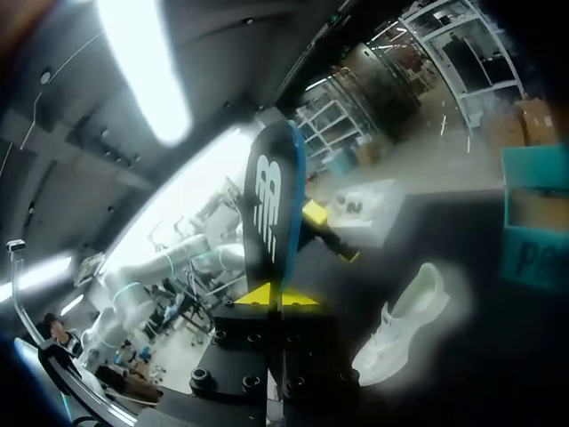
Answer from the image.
[INFO] depth offset the spot at [423, 221] relative to the spot at [250, 321] (cm): 42
[INFO] foreground pick, the spot at [195, 86] vs the spot at [145, 284]: spot at [145, 284]
[INFO] camera-to-spot at [416, 141] distance (cm): 252
[INFO] 3D distance between the spot at [250, 321] and the spot at [212, 108] (cm): 499
[INFO] nearer item, the spot at [397, 340] vs the spot at [212, 108]: spot at [397, 340]
